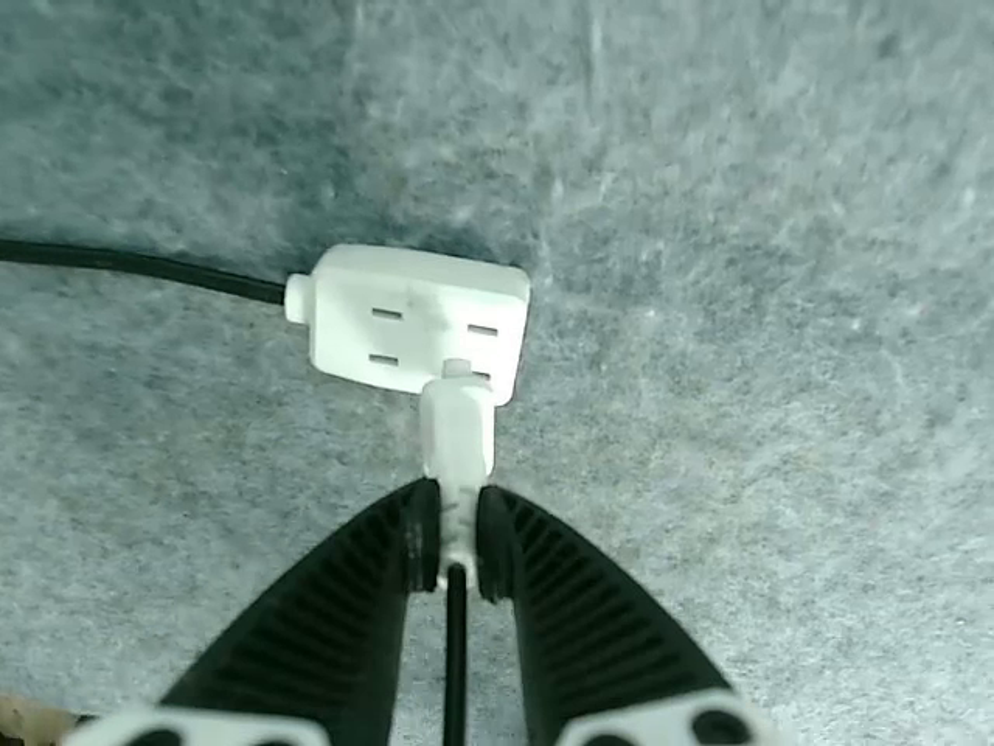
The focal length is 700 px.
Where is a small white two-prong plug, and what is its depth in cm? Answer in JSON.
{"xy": [457, 435], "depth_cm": 13.3}
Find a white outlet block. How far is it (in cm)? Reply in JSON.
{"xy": [415, 319], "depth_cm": 15.9}
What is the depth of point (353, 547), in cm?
10.7
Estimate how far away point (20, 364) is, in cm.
18.0
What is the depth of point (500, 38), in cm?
14.7
